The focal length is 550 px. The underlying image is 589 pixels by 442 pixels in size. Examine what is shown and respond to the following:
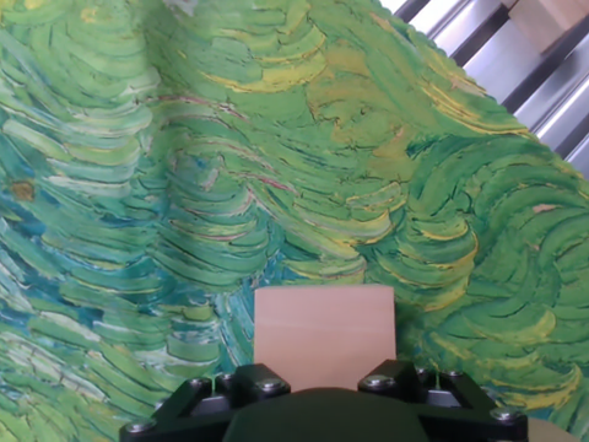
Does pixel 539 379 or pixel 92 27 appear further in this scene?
pixel 92 27

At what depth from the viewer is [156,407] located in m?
0.293

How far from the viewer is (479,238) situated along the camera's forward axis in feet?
0.984

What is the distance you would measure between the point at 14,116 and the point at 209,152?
0.105 meters

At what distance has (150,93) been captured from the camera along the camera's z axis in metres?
0.307

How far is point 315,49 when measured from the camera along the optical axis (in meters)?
0.312

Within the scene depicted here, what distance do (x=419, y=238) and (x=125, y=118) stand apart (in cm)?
17.2

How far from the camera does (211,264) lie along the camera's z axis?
301 millimetres

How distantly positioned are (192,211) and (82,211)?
0.186 feet

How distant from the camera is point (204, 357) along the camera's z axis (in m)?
0.296

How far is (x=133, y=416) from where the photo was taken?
0.294 metres

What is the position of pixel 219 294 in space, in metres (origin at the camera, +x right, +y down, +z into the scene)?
(-0.040, 0.039, 0.299)

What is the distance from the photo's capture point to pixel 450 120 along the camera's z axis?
0.307m

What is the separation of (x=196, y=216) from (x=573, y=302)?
0.211 m

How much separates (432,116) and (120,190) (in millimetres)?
175

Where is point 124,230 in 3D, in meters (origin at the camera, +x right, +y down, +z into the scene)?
(-0.090, 0.005, 0.301)

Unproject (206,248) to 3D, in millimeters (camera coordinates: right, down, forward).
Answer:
(-47, 15, 301)

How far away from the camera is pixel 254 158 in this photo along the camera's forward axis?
30.6 cm

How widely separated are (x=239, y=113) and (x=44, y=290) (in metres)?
0.138
